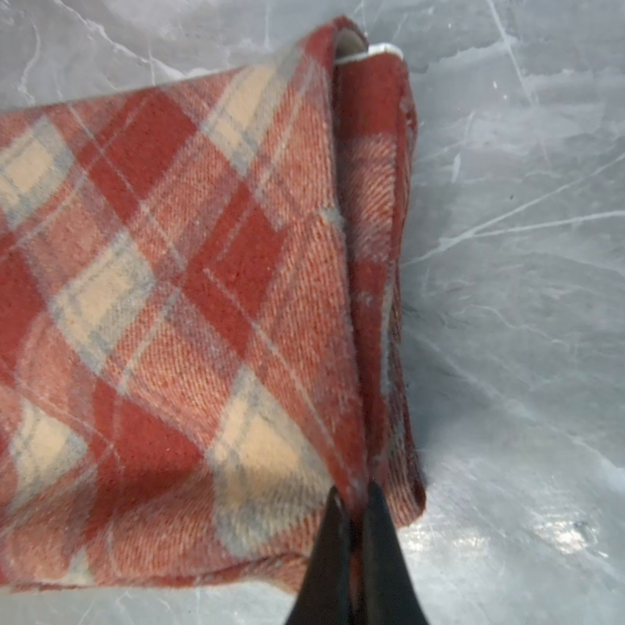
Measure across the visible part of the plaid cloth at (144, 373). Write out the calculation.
Physical size ≈ 21.6 cm
Opposite edges: (140, 90), (147, 584)
Size in the image = √((147 − 140)² + (584 − 90)²) = 494 px
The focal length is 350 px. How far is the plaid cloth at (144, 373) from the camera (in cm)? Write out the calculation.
Distance = focal length × physical size / size in the image = 350 × 21.6 / 494 = 15.3 cm
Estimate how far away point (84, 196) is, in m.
0.182
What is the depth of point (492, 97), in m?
0.149
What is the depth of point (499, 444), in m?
0.141
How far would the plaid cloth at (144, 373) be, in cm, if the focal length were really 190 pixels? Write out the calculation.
Distance = focal length × physical size / size in the image = 190 × 21.6 / 494 = 8.3 cm
